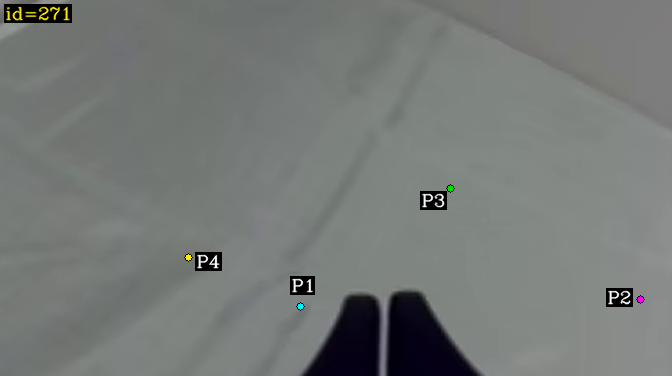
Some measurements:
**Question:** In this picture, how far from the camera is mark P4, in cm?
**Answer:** 37.7 cm

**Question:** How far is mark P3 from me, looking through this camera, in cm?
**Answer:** 48.3 cm

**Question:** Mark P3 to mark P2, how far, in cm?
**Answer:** 15.6 cm

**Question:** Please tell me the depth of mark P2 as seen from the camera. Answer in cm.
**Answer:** 44.9 cm

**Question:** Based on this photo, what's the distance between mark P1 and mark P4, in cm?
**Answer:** 6.7 cm

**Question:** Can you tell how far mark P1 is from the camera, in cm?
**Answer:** 36.8 cm

